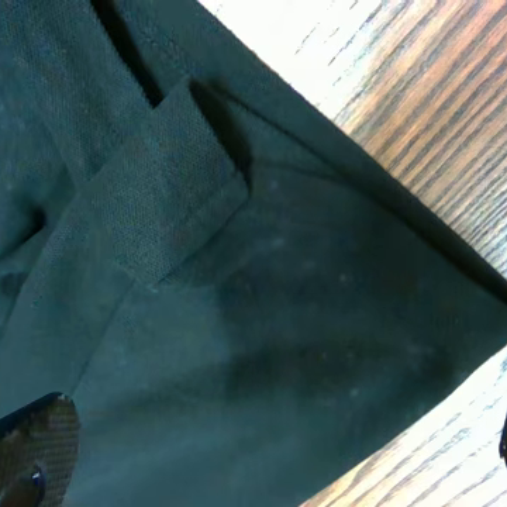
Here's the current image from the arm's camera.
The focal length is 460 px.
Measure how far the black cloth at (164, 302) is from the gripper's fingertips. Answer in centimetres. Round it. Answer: 9 cm
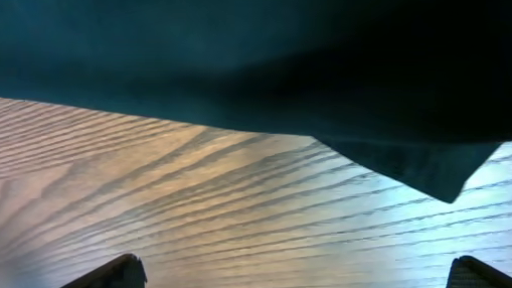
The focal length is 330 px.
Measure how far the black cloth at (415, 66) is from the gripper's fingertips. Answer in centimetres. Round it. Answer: 8 cm
